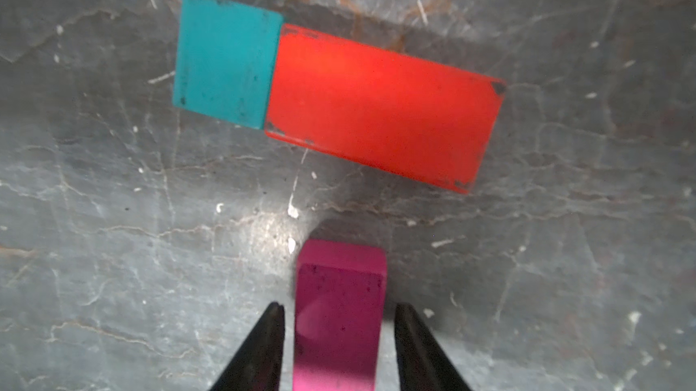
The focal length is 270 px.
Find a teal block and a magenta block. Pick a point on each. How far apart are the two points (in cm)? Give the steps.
Teal block: at (227, 59), depth ≈ 7.5 cm
Magenta block: at (341, 273), depth ≈ 8.4 cm
Offset in the image plane ≈ 6.7 cm
Depth offset = 8.4 - 7.5 = 0.9 cm
Straight-line distance = √(offset in the image plane² + depth offset²) = √(6.7² + 0.9²) = 6.8 cm
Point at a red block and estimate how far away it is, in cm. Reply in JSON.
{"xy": [383, 105], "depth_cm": 7.1}
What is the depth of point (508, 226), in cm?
8.9
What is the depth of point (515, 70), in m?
0.079
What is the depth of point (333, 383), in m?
0.091
